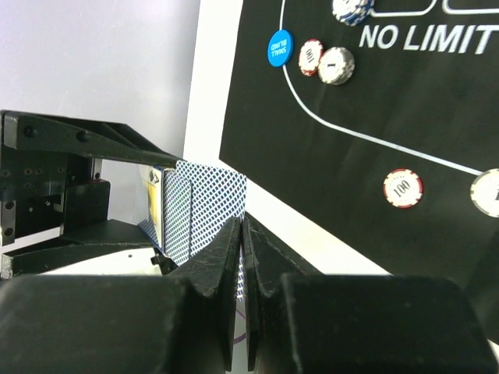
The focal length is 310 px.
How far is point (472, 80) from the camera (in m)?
0.258
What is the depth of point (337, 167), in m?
0.380
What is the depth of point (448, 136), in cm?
27.6
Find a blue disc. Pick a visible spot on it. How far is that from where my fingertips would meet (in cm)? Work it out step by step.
Where the fingertips would meet: at (241, 224), depth: about 14.9 cm
Blue disc: at (279, 48), depth: about 44.3 cm
Forward = object depth - fingertip depth = 44.3 - 14.9 = 29.4 cm
Right of the fingertips: about 4.9 cm
Down from the fingertips: about -21.8 cm
Straight-line distance = sqrt(forward^2 + right^2 + down^2) = sqrt(29.4^2 + 4.9^2 + (-21.8)^2) = 36.9 cm
